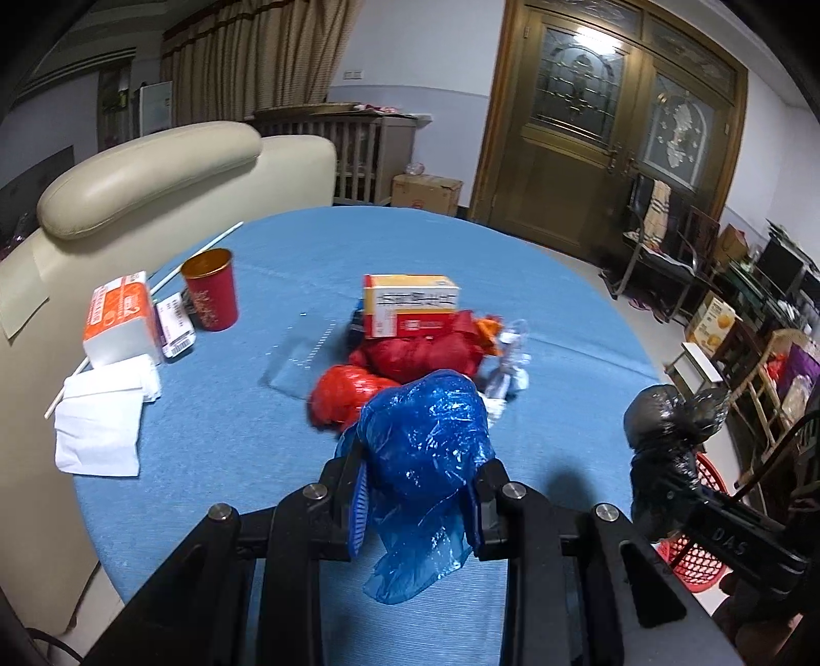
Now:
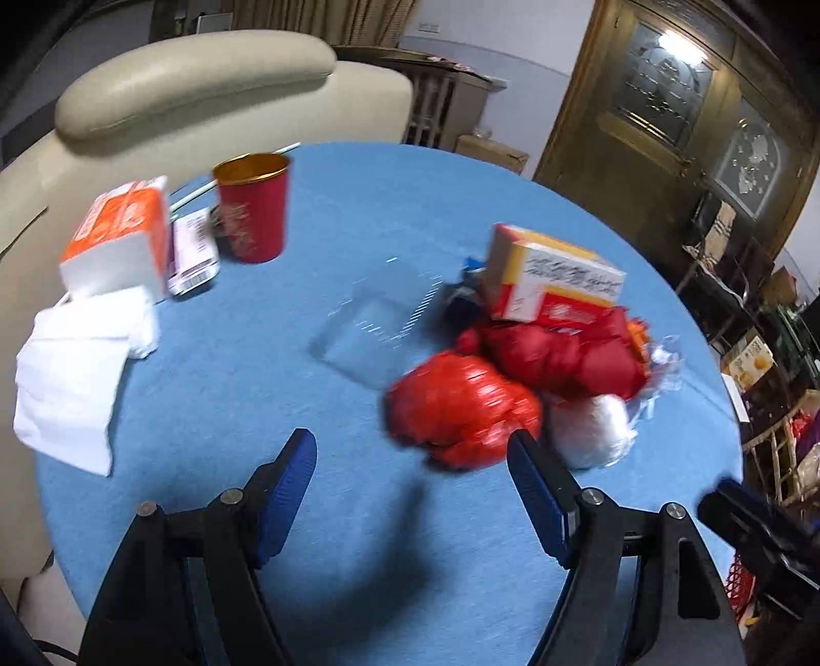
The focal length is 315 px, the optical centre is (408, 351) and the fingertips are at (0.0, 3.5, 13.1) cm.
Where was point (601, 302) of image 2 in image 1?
[444, 311]
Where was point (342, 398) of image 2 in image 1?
[283, 407]
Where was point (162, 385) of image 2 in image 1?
[169, 417]
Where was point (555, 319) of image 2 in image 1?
[410, 330]
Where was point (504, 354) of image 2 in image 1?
[377, 360]
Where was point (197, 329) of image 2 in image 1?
[186, 379]
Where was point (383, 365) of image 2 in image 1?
[306, 383]
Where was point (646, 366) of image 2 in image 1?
[494, 347]
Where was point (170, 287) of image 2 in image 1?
[164, 353]
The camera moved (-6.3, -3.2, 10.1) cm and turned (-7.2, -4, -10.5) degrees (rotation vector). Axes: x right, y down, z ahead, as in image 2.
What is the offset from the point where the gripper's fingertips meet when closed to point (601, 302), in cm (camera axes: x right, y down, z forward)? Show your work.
Same point in image 1: (444, 311)
Lens distortion: too large to triangulate
Depth by eye: about 18.1 cm
Right of the camera: about 12.9 cm
Down from the camera: about -3.3 cm
From the fingertips = (right, down, depth) - fingertips = (12.9, -3.3, 18.1) - (0.0, 3.5, 13.1) = (12.9, -6.8, 5.0) cm
Would closing now pinch that exact spot? no
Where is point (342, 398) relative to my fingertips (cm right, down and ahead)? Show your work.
Same point in image 1: (283, 407)
Lens distortion: small
With the camera's turn undone = (283, 407) rotated by (7.2, 4, 10.5) degrees = (305, 345)
Shift in y = 345 - 398 = -53 px
Pixels from centre = 345 - 351 = -6 px
Depth = (focal length * move down - pixels from centre * move ahead) / shift = (315 * (-3.2) - (-6) * 10.1) / (-53) = (-1008 - (-60.6)) / (-53) = -947.4 / (-53) = 17.9 cm
Right of the camera = (x - centre x) * depth / focal length = (342 - 408) * 17.9 / 315 = -3.8 cm
Down from the camera = (y - centre y) * depth / focal length = (398 - 351) * 17.9 / 315 = 2.7 cm
From the fingertips = (right, down, depth) - fingertips = (-3.8, 2.7, 17.9) - (0.0, 3.5, 13.1) = (-3.8, -0.8, 4.8) cm
Would closing now pinch that exact spot? no
